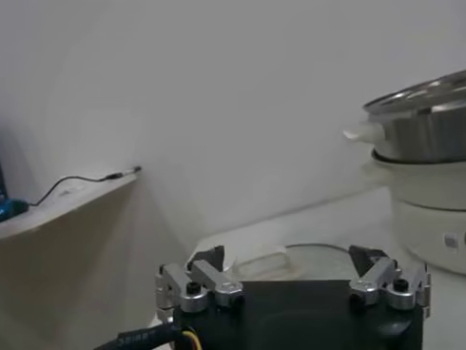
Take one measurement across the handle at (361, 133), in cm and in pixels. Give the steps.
Real size ≈ 5.4 cm
Edges: (343, 133), (384, 133)
Size in pixels = 384 - 343 = 41 px
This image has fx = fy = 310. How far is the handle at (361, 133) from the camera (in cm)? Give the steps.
Depth = focal length × real size / size in pixels = 310 × 5.4 / 41 = 40.8 cm
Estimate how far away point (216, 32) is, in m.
0.693
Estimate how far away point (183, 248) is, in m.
0.809
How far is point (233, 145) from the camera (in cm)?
74.5
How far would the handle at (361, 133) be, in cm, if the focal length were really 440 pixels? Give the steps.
Depth = focal length × real size / size in pixels = 440 × 5.4 / 41 = 58.0 cm
